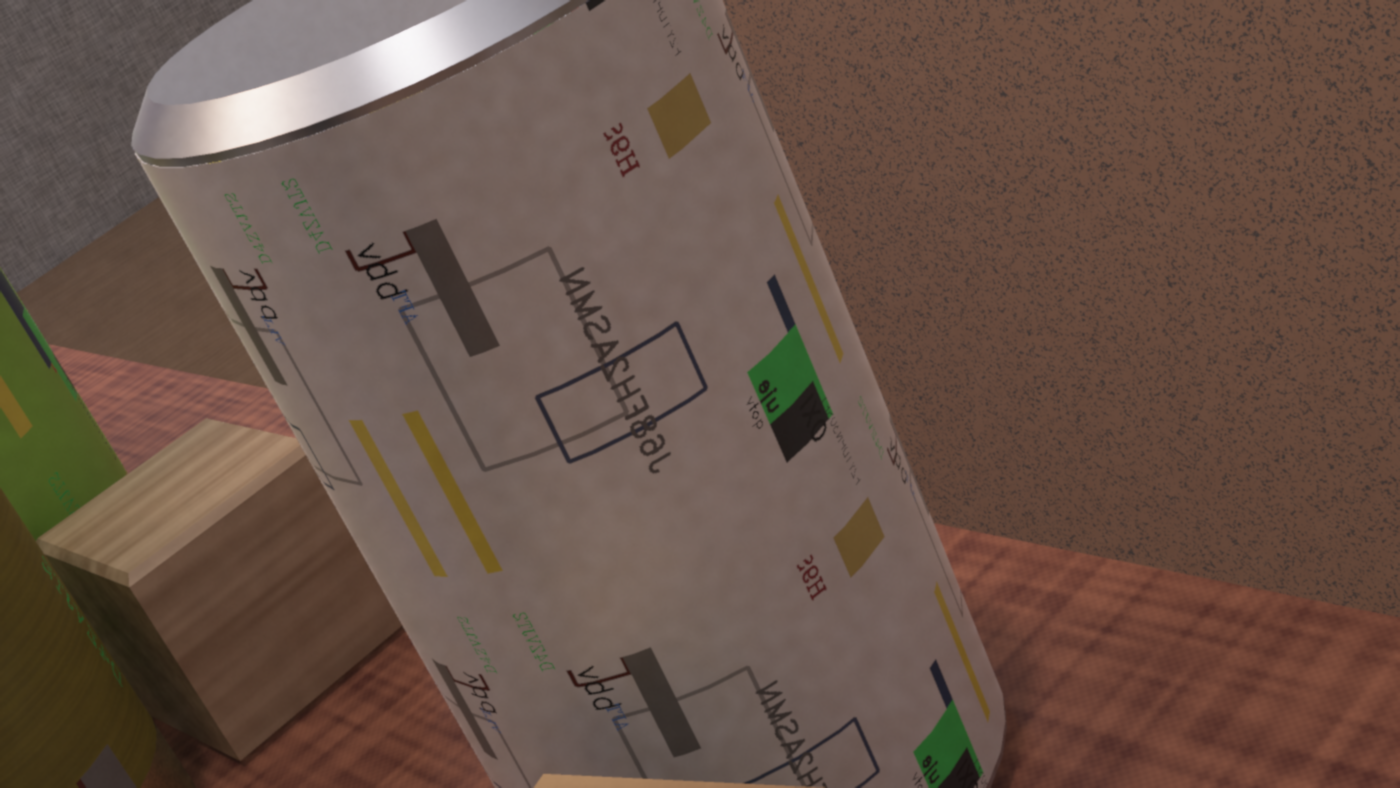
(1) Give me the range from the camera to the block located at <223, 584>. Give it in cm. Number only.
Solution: 31.8
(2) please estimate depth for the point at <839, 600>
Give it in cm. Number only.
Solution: 21.8
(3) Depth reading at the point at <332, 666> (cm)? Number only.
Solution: 33.3
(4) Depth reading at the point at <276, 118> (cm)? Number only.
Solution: 18.6
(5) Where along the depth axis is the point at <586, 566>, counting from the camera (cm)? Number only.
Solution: 20.6
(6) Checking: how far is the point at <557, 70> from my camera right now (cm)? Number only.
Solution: 18.6
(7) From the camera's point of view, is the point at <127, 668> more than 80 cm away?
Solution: Nope.
